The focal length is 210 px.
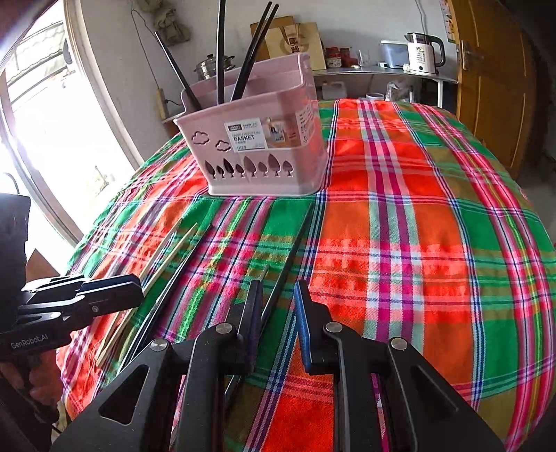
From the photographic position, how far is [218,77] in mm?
148

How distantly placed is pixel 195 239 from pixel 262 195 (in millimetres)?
88

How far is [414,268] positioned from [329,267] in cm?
6.6

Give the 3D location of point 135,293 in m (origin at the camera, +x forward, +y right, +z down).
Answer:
(0.123, -0.099, 0.043)

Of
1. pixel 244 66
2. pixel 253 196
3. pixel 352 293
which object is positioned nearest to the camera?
pixel 352 293

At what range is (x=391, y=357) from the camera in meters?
0.059

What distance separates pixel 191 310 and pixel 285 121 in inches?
6.89

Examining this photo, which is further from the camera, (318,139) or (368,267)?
(318,139)

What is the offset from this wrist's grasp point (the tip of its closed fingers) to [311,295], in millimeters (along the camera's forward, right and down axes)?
(15, 24, 7)

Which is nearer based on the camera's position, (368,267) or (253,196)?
(368,267)

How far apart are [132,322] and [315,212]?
0.683 feet

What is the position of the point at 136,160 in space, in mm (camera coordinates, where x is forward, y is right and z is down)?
(1165, -950, -492)

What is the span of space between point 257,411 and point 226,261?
0.124m

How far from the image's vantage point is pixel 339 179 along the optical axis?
0.219m

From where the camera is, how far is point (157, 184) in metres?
0.336

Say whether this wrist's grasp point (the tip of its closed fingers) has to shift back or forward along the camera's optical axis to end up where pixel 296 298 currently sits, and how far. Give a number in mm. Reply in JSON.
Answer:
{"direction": "back", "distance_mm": 22}

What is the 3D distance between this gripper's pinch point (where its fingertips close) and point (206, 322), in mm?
66

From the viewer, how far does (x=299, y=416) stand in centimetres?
9.0

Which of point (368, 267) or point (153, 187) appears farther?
point (153, 187)

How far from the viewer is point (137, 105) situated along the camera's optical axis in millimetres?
981

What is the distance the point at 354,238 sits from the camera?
165mm

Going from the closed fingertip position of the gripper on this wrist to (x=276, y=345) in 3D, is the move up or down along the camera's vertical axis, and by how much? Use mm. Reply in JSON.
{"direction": "down", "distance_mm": 36}

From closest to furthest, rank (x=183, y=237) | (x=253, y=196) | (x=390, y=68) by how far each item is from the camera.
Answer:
(x=183, y=237), (x=253, y=196), (x=390, y=68)

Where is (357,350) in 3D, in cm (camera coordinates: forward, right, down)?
(6.3, 2.9, 4.1)

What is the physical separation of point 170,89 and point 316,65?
1034mm

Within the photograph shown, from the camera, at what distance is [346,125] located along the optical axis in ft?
1.050

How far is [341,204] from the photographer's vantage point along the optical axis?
0.194m
